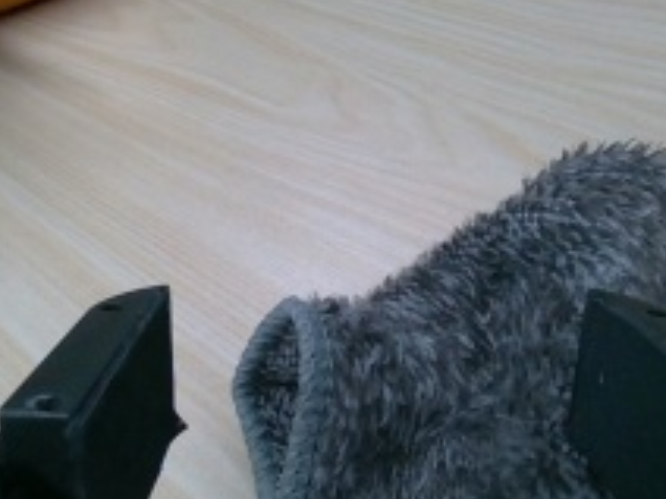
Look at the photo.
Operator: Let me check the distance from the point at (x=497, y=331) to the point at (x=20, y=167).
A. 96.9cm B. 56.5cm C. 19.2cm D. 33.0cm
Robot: C.
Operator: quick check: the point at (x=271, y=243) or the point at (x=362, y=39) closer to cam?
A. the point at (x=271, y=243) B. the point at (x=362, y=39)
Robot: A.
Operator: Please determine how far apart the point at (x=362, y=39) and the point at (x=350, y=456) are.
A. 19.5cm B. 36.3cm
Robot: A.
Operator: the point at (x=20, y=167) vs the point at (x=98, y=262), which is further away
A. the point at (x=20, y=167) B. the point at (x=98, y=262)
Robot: A.
